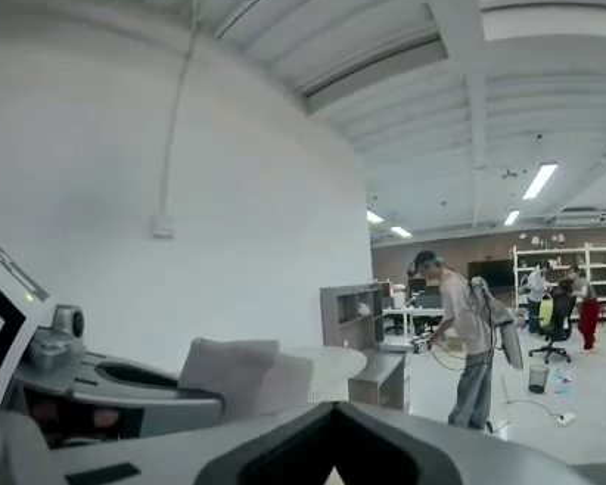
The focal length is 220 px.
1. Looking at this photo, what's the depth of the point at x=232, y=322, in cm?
100.8 cm
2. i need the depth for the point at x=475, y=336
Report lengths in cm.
118.0 cm
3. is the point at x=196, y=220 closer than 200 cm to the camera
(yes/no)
Yes
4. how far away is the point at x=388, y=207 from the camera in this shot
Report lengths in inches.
166.0 in
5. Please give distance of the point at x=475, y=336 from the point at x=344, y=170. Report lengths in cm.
180.5 cm
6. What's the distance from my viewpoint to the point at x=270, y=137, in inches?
55.2 in
